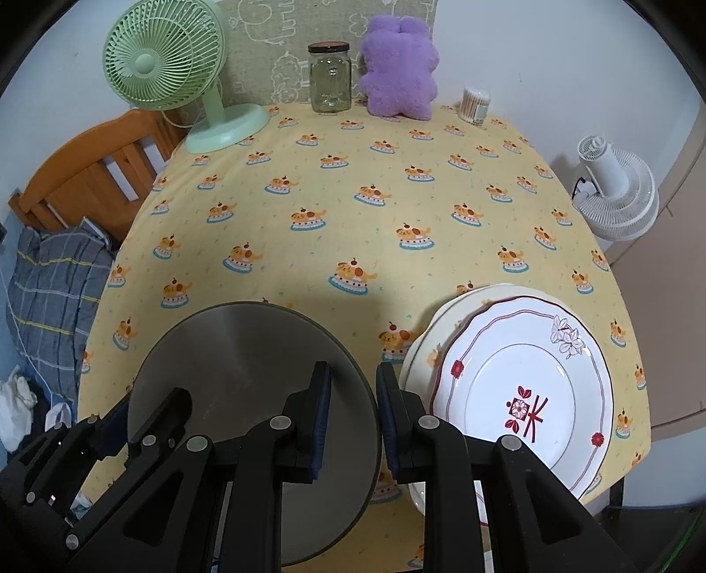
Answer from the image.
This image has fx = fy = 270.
Measured from the camera, the table at (x=353, y=185) is 31.1 cm away.
From the spot at pixel (x=369, y=251) to the spot at pixel (x=339, y=503) it is 22.0 cm.
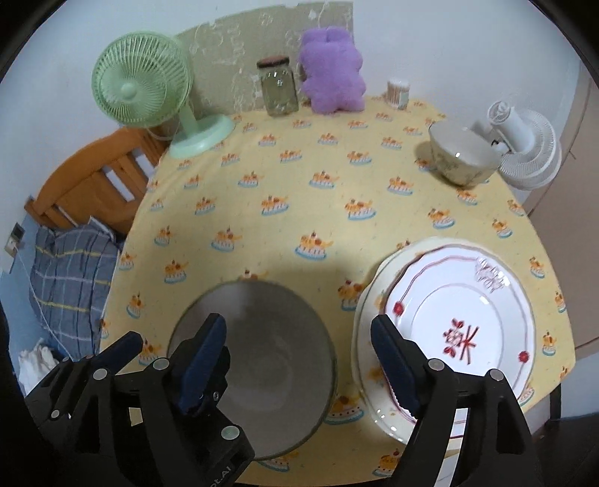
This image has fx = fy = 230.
Measured from the camera, the green fan at (x=150, y=97) is 26.3 cm away.
From the small cotton-swab tub at (x=399, y=92) to the green fan at (x=150, y=97) it is 51.9 cm.
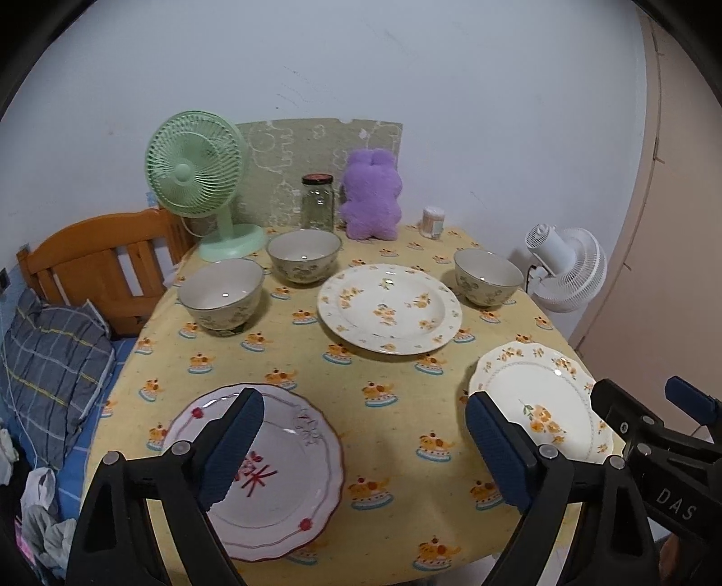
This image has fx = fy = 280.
Measured from the camera, the spot at pixel (x=377, y=127) is 55.9 cm away.
From the small container at (x=432, y=222) to the green fan at (x=198, y=180) it is 52.4 cm.
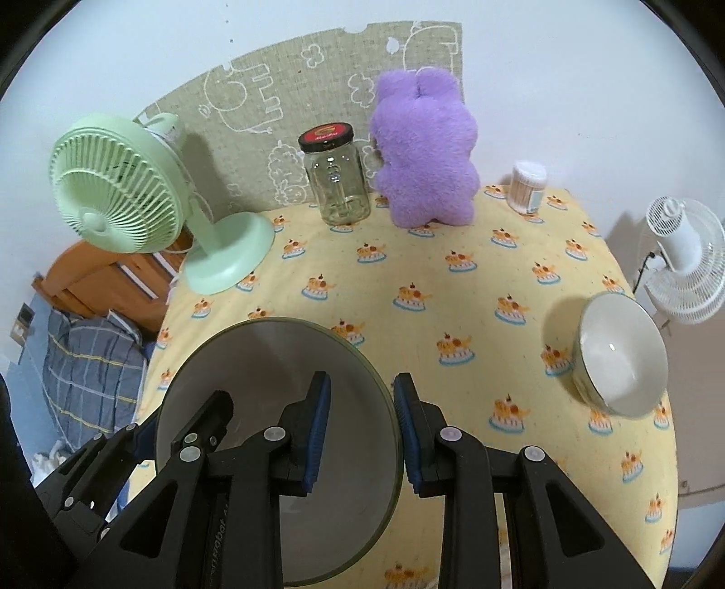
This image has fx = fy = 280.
Measured from the camera, the spot at pixel (x=536, y=249) is 31.8 cm away.
From the purple plush toy at (x=426, y=149) to the cotton swab box at (x=529, y=186) it is 16.4 cm.
